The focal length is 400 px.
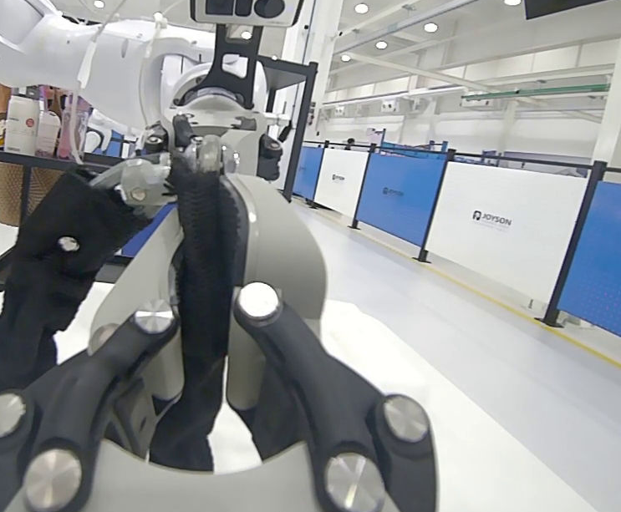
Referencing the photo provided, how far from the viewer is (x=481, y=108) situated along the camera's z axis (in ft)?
16.650

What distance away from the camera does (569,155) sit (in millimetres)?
4311

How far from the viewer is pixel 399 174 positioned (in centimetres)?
425.7

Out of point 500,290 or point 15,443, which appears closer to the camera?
point 15,443

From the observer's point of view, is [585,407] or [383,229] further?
[383,229]

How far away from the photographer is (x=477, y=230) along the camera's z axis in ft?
11.975

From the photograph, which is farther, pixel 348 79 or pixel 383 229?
pixel 348 79

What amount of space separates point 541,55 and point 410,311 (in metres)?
3.624

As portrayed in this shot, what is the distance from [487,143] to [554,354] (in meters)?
2.998

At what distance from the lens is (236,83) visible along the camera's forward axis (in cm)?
28.8

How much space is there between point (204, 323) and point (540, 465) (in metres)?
0.483

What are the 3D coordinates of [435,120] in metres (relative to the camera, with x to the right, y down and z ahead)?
(1.534, -1.704, 5.384)

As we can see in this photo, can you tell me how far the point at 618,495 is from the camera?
5.208ft

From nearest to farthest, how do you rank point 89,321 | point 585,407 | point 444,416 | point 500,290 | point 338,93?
point 89,321
point 444,416
point 585,407
point 500,290
point 338,93

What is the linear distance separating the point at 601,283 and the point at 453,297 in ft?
3.007

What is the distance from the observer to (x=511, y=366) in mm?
2429

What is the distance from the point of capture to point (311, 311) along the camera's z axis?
114 millimetres

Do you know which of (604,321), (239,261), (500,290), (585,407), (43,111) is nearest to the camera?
(239,261)

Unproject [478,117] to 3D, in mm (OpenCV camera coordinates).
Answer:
(1951, -1634, 5107)

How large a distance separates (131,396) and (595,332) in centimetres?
383.8

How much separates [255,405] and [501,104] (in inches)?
221.04

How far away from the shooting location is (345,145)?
4.934m

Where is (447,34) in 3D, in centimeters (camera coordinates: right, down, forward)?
(172.6, -279.5, 525.6)
